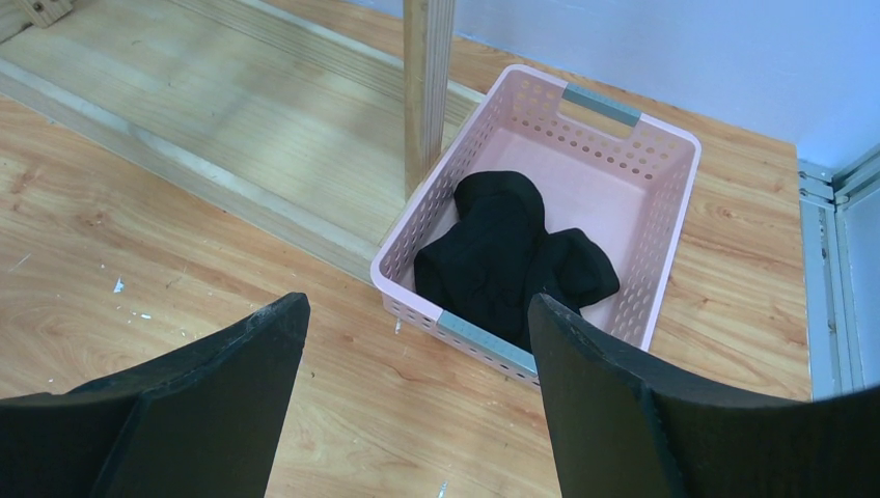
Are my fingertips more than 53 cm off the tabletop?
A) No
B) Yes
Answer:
A
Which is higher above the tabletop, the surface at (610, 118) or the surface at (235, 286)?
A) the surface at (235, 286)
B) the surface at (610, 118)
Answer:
B
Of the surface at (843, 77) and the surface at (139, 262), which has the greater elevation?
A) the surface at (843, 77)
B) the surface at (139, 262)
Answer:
A
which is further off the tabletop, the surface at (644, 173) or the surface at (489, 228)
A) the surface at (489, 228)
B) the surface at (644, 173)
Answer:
A
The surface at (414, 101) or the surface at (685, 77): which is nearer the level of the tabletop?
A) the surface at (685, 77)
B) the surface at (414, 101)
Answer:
A
